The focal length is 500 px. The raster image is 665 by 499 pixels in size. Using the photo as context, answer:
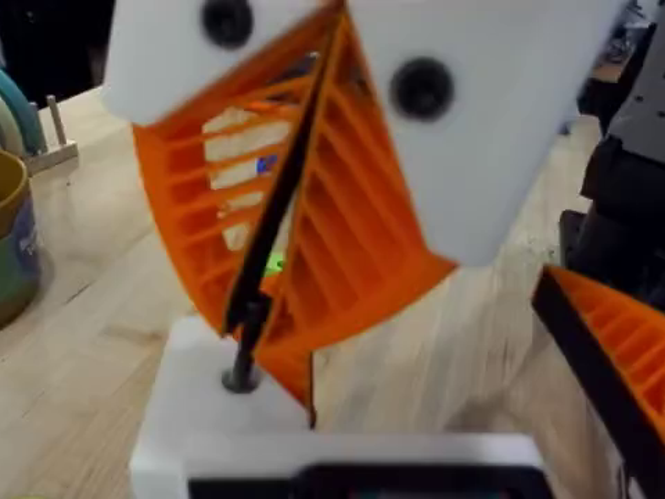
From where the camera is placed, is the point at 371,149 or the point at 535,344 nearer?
the point at 371,149

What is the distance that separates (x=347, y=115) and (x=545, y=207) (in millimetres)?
555

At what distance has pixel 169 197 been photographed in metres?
0.133

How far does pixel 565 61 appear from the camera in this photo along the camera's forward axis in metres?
0.091

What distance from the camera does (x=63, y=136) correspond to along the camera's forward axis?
1.913 feet

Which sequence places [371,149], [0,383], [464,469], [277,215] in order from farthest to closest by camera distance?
[0,383] → [277,215] → [371,149] → [464,469]

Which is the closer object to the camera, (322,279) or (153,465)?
(153,465)

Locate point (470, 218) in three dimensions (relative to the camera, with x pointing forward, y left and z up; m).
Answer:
(0.107, -0.029, 0.007)

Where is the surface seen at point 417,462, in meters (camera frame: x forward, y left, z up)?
(0.083, -0.014, -0.035)

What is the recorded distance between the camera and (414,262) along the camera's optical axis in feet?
0.386

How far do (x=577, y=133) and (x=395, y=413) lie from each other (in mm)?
653

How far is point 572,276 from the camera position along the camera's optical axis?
7.65 inches

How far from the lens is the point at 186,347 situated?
0.419 ft

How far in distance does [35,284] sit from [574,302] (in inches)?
15.05

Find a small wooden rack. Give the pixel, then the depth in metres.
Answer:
(53, 155), 0.571 metres

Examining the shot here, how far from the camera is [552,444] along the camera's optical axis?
1.112ft

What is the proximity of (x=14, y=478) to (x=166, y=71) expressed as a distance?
0.278m

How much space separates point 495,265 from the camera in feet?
1.636
